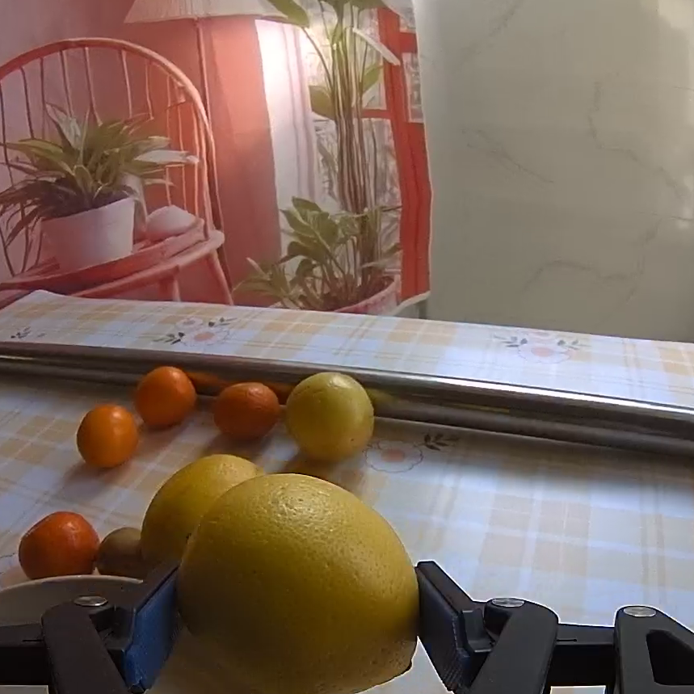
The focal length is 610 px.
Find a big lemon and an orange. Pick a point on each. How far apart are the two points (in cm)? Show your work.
Big lemon: at (191, 489), depth ≈ 23.8 cm
Orange: at (164, 394), depth ≈ 36.1 cm
Offset in the image plane ≈ 6.0 cm
Depth offset = 36.1 - 23.8 = 12.3 cm
Total distance = √(offset in the image plane² + depth offset²) = √(6.0² + 12.3²) = 13.7 cm
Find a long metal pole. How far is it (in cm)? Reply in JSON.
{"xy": [590, 419], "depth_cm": 29.5}
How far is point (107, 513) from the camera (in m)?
0.309
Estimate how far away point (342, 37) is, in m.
0.894
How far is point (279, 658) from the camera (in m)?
0.113
